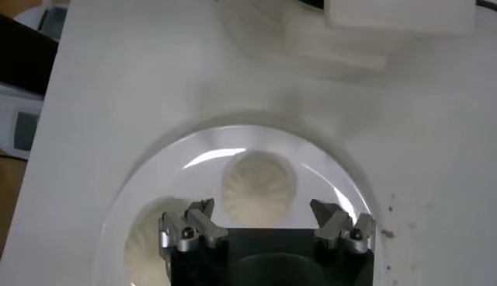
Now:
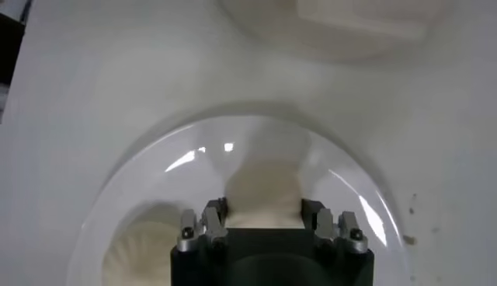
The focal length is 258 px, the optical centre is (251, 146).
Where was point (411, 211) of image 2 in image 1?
[390, 209]
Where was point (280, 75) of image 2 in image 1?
[276, 89]
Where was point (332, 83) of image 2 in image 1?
[321, 96]
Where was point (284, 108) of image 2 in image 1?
[279, 118]
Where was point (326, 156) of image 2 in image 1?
[314, 160]
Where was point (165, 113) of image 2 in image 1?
[175, 121]
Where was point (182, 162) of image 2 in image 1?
[190, 163]
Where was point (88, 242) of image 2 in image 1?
[111, 231]
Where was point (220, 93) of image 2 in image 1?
[223, 105]
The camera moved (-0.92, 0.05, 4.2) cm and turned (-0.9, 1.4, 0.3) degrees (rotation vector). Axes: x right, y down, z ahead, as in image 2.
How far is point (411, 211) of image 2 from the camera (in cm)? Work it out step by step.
Match in image 1: (390, 209)
Lens distortion: small
Without the rotation = (390, 209) rotated by (0.9, -1.4, -0.3) degrees = (382, 203)
Disparity in x = 382 - 411 = -29 px
Pixels from centre = 382 - 251 = 131 px
Depth = (focal length * move right - pixels from centre * move ahead) / disparity = (258 * (-0.92) - 131 * 4.2) / (-29) = (-237.36 - 550.2) / (-29) = -787.56 / (-29) = 27.2 cm
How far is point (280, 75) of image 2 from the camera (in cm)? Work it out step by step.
Match in image 1: (276, 89)
Lens distortion: small
Without the rotation = (276, 89) rotated by (0.9, -1.4, -0.3) degrees = (269, 85)
Disparity in x = 269 - 280 = -11 px
Pixels from centre = 269 - 251 = 18 px
Depth = (focal length * move right - pixels from centre * move ahead) / disparity = (258 * (-0.92) - 18 * 4.2) / (-11) = (-237.36 - 75.6) / (-11) = -312.96 / (-11) = 28.5 cm
